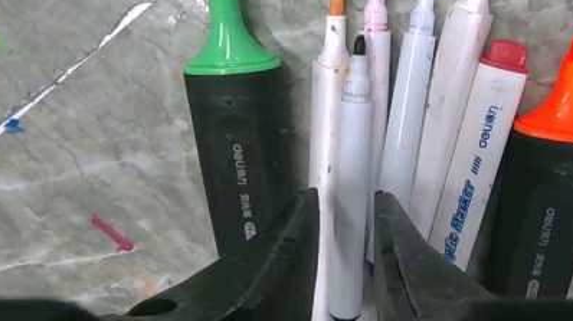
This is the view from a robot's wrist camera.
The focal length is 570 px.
Which direction, left or right, aligns the end effector with the green cap near (229, 52)? Left.
Which direction, left or right, aligns the end effector with the slim white marker near (470, 19)? Right.
Which direction, left or right, aligns the end effector with the pink-red cap near (507, 55)? Right.
Which direction, left or right, aligns the end effector with the green highlighter? Left.
In the direction the fingers point, how far is the slim white marker near (470, 19) ahead of the jaws? About 3.8cm.
